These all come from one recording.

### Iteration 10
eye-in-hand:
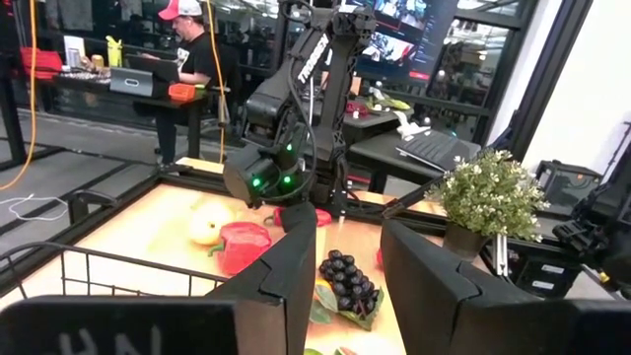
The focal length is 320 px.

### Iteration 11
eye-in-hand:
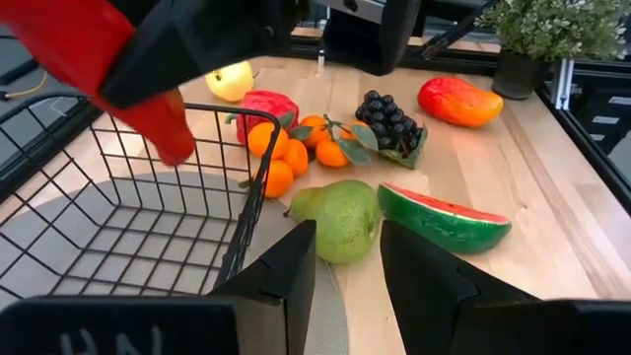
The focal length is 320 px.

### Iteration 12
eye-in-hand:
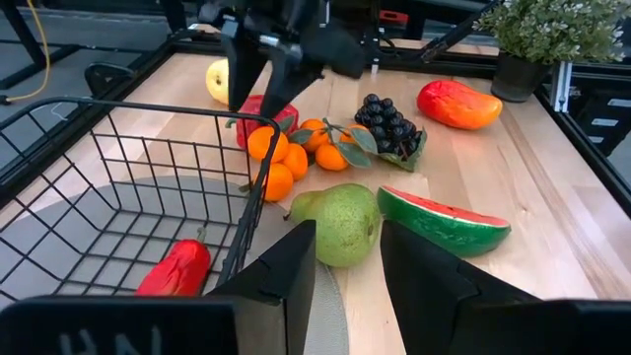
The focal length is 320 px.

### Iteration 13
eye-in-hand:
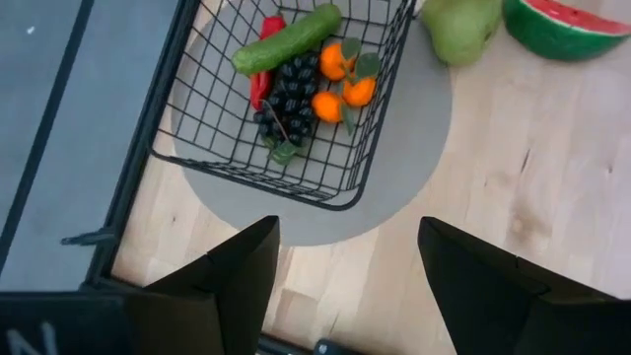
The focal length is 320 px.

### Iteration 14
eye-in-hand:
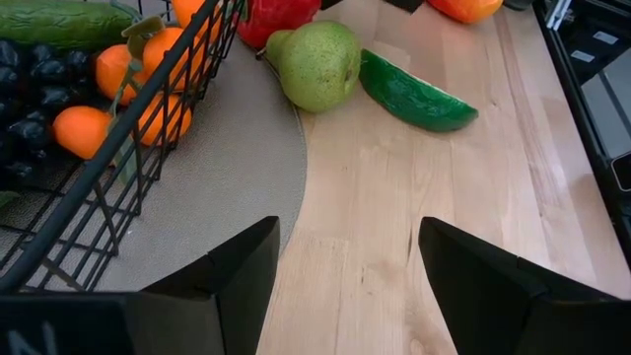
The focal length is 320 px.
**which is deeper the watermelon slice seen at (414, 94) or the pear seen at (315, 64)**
Probably the watermelon slice.

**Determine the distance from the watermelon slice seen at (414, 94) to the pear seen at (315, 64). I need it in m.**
That's roughly 0.11 meters.

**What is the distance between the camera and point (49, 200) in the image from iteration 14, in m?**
It's 0.22 meters away.

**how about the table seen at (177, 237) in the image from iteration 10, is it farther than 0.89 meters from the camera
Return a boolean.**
False

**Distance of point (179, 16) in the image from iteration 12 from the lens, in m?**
It's about 2.19 meters away.

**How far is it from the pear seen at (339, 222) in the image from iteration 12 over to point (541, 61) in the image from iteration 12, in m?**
Approximately 0.46 meters.

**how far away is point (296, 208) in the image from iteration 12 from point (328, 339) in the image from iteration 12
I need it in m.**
~0.13 meters

